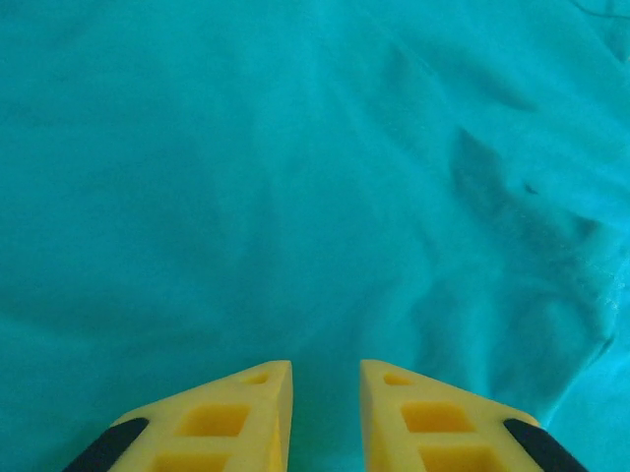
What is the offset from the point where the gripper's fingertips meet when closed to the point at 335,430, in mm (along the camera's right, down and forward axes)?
(3, 19, 14)

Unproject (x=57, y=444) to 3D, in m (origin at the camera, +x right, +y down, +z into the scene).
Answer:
(-0.058, 0.046, 0.084)

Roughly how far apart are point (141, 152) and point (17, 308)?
0.044 metres

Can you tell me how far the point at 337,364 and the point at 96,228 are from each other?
0.232ft

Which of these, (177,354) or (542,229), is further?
(542,229)

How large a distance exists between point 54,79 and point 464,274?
124 mm

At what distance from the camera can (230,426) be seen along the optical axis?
0.072 meters

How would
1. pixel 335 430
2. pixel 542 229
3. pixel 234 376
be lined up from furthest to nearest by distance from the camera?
pixel 542 229 > pixel 335 430 > pixel 234 376

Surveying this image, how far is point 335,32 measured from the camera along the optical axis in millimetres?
115

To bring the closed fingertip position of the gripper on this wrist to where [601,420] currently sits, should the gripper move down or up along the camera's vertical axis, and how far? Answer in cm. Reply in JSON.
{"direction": "down", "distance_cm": 3.3}

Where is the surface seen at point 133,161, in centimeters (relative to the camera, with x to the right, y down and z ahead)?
(-4.5, -1.8, 9.4)

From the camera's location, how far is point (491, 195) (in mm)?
131

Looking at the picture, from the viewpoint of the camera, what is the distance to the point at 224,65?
0.103 metres

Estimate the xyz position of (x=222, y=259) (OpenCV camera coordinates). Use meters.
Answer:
(-0.025, 0.006, 0.099)

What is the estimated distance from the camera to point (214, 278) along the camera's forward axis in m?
0.098

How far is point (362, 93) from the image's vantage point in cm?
11.7

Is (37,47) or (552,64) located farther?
(552,64)

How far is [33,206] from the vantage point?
0.282 feet

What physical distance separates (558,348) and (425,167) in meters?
0.081

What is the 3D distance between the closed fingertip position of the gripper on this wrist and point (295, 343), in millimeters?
15

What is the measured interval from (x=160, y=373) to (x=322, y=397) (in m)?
0.043

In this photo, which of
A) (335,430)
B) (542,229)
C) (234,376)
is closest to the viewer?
(234,376)

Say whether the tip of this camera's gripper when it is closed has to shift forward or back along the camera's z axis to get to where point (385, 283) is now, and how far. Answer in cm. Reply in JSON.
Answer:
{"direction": "forward", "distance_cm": 2.2}

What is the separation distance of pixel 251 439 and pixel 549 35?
170 millimetres

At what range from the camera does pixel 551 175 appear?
14.2 cm

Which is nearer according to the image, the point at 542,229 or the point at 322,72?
the point at 322,72

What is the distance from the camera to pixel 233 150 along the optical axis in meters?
0.102
